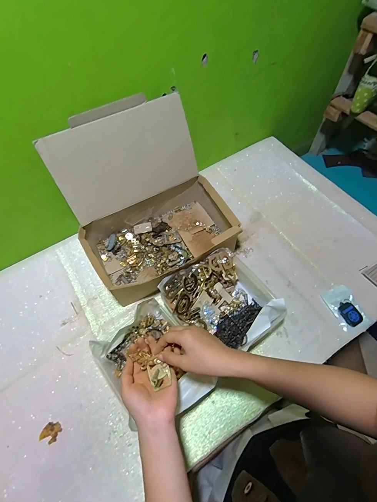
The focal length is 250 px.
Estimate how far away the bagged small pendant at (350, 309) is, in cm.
56.6
